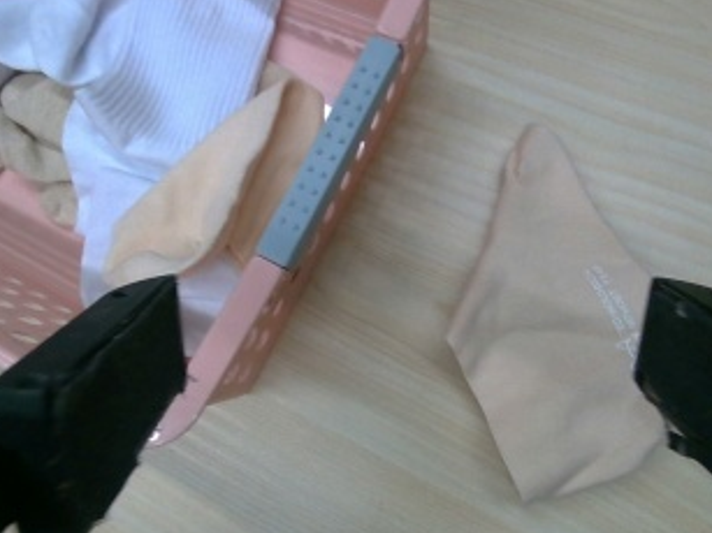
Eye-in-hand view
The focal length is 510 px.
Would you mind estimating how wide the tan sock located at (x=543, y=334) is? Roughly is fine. roughly 0.09 m
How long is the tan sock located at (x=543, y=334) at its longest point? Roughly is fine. roughly 0.12 m
